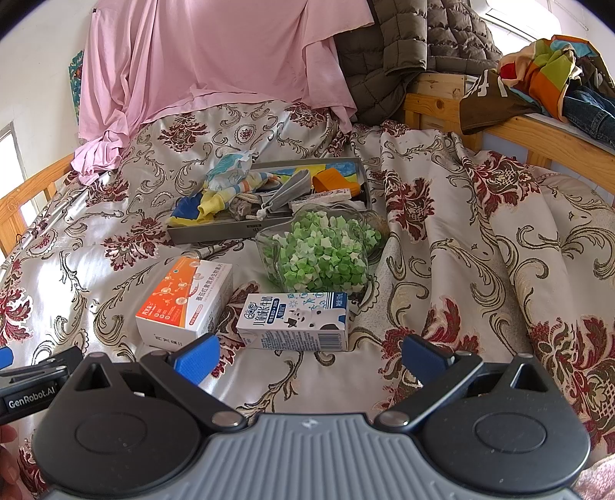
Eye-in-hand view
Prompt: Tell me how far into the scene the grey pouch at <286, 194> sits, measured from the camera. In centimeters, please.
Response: 42 centimeters.

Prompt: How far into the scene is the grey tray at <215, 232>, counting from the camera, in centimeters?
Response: 45 centimeters.

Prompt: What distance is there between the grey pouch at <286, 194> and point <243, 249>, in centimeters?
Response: 11 centimeters.

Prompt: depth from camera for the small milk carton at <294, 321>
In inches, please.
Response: 11 inches.

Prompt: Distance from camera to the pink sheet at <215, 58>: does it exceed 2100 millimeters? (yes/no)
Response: No.

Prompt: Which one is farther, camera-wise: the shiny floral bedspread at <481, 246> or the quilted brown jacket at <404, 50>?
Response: The quilted brown jacket.

